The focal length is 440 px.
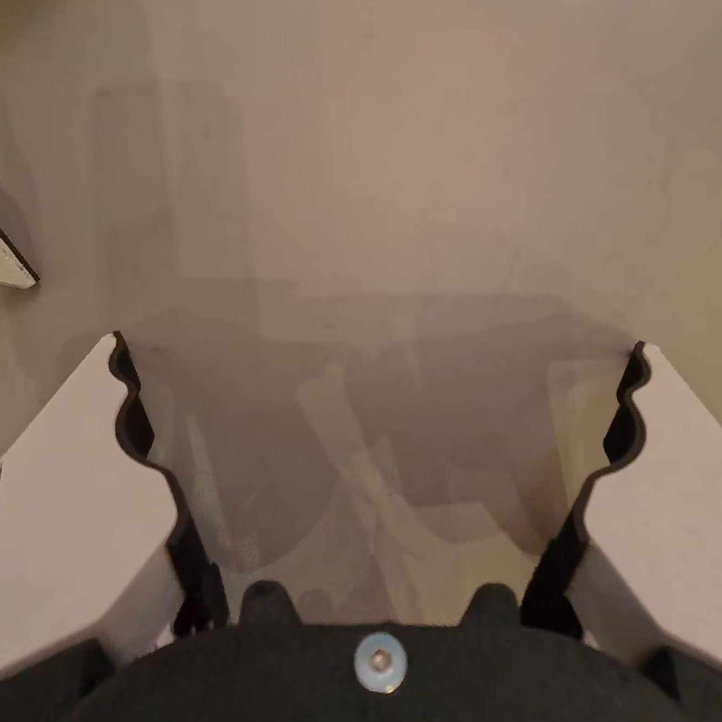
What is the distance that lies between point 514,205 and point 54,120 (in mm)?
160

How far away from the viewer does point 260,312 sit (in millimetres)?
143

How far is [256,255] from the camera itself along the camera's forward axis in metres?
0.146

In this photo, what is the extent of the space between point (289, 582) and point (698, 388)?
0.454 ft

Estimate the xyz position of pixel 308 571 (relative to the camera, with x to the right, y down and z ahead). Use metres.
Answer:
(-0.015, 0.061, 0.129)

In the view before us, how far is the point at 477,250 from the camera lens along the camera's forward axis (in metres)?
0.144

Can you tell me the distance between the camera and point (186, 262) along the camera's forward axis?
0.480 feet

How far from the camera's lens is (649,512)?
0.070 m

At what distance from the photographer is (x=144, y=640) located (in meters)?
0.065

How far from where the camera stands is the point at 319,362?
14.0cm

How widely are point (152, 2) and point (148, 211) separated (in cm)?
8.1

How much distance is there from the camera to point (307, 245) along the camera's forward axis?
0.146m

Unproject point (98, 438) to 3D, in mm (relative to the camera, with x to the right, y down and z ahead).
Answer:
(-50, 15, 87)

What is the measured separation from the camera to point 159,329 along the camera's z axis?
0.468 feet

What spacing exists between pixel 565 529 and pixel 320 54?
169mm

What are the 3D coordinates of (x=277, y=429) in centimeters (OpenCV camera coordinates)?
(-2.6, 2.1, 13.7)
